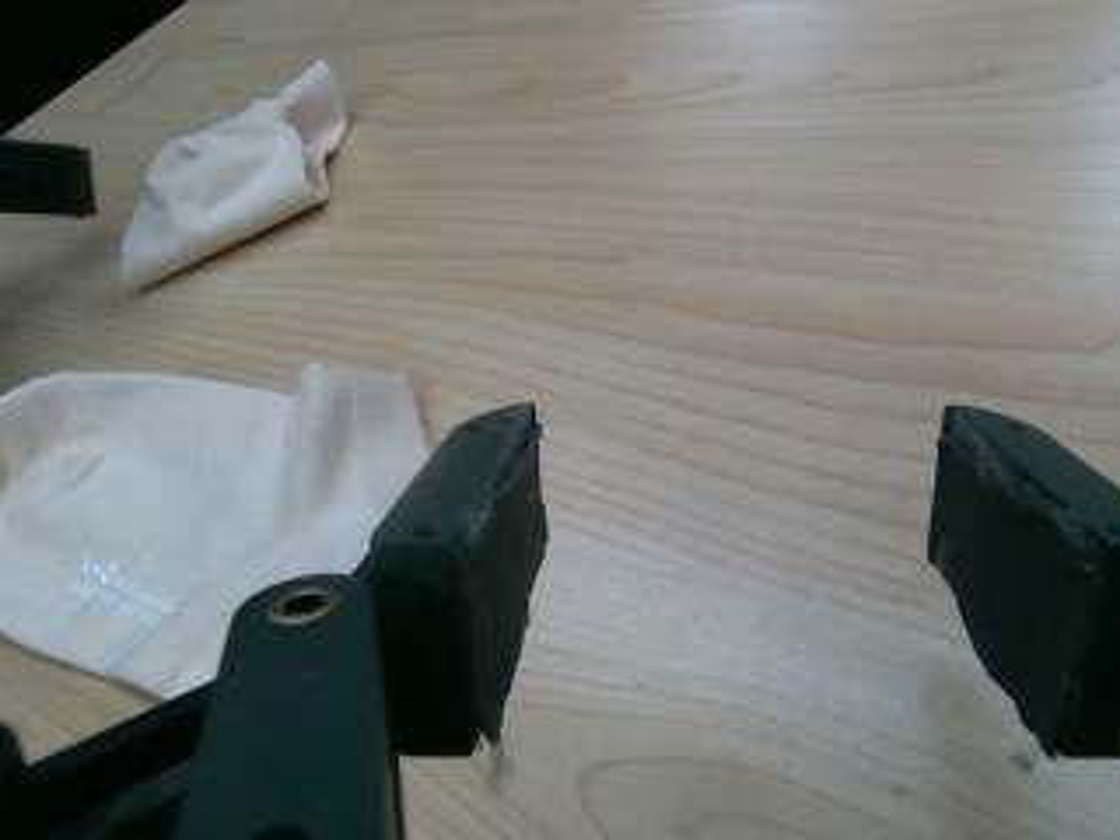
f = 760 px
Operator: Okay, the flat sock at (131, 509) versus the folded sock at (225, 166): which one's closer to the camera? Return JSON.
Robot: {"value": "flat sock"}
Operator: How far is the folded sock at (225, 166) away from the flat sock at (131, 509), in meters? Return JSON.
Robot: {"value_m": 0.143}
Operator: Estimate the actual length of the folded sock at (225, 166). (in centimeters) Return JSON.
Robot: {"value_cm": 10.0}
